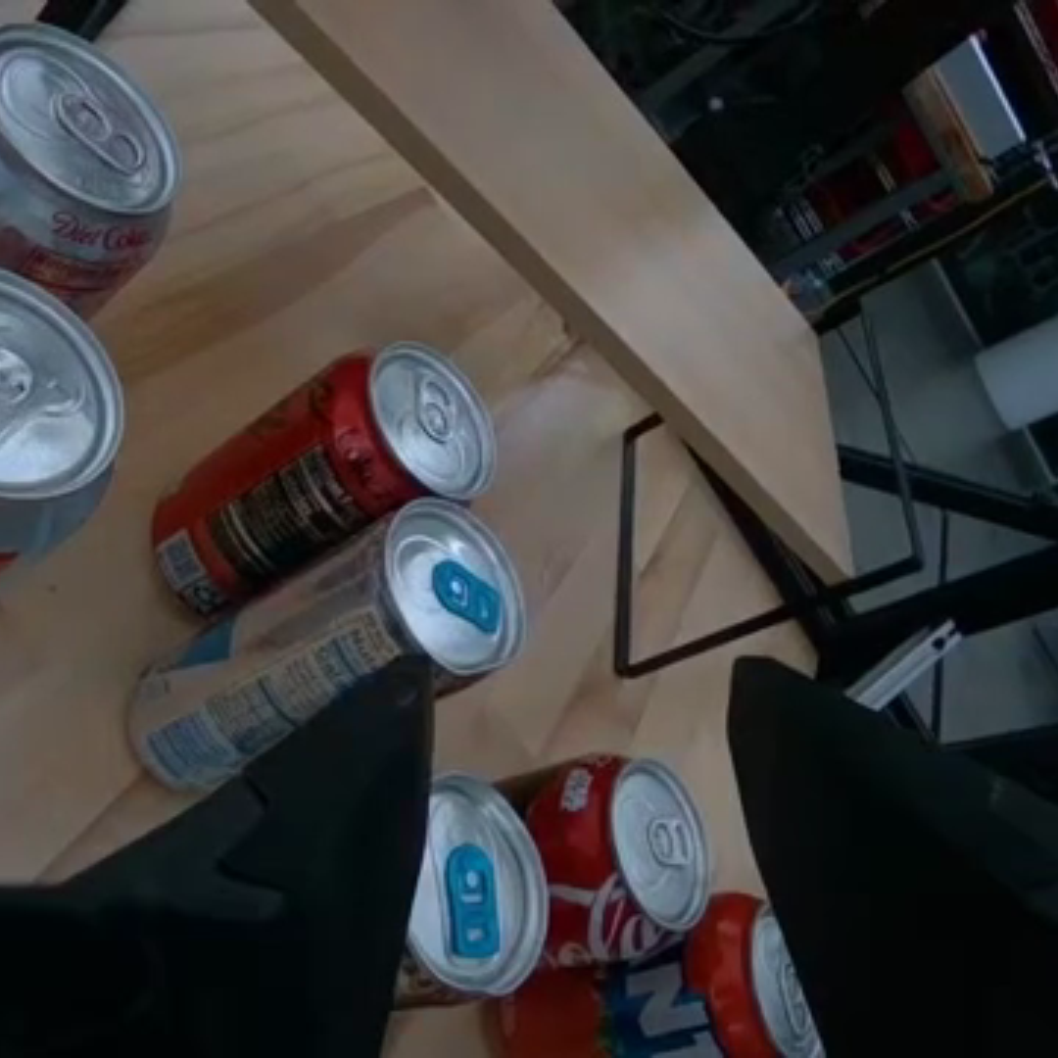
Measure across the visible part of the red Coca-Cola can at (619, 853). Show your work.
True size ≈ 6.2 cm
Endpoints: (607, 756), (633, 958)
Apparent size = sqrt((633 - 607)^2 + (958 - 756)^2) = 204 px
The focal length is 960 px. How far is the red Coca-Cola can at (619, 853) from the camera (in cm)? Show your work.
Depth = focal length * true size / apparent size = 960 * 6.2 / 204 = 29.2 cm
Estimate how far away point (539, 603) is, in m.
0.519
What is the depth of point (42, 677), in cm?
30.2
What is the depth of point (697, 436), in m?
0.403
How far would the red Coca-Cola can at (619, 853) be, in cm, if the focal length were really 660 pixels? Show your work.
Depth = focal length * true size / apparent size = 660 * 6.2 / 204 = 20.1 cm
